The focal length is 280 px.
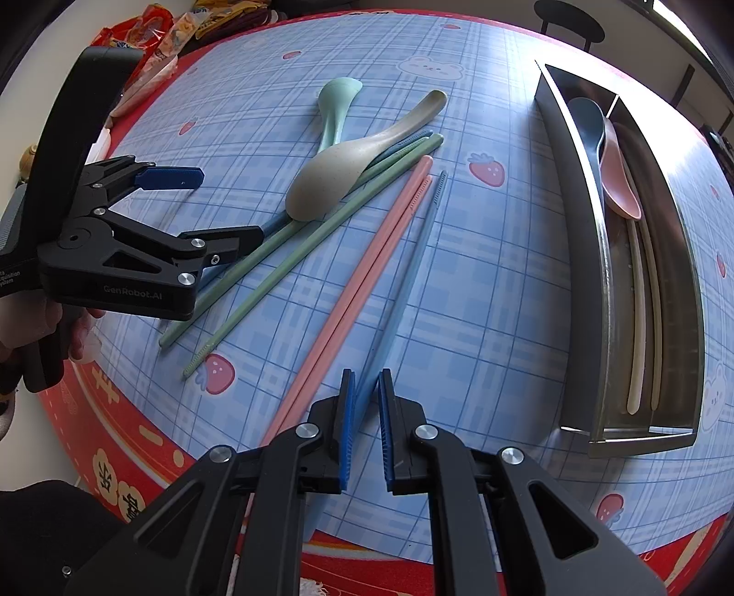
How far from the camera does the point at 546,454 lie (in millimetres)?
107

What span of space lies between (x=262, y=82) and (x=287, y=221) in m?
0.224

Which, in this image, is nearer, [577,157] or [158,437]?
[577,157]

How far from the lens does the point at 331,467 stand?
69 millimetres

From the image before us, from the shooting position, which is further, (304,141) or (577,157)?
(304,141)

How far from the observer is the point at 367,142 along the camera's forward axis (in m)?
0.155

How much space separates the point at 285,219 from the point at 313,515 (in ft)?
0.559

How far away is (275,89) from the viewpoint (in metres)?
0.221

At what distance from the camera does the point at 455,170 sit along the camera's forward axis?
15.8cm

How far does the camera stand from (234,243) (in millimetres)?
135

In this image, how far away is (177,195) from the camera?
0.645 feet

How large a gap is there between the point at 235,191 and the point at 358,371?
15.6 centimetres

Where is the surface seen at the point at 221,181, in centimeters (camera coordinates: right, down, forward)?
(-11.3, -9.8, 18.9)

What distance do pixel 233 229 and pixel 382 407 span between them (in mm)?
115

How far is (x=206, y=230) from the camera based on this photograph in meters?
0.123

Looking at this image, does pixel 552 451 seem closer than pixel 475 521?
No

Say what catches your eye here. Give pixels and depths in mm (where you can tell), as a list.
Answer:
- blue chopstick (408,275): 143 mm
- pink spoon (620,184)
- steel tray (578,294): 116 mm
- blue spoon (590,124)
- tabletop (482,284): 136 mm

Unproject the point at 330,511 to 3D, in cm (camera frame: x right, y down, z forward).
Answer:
(-1.7, 10.6, 11.6)
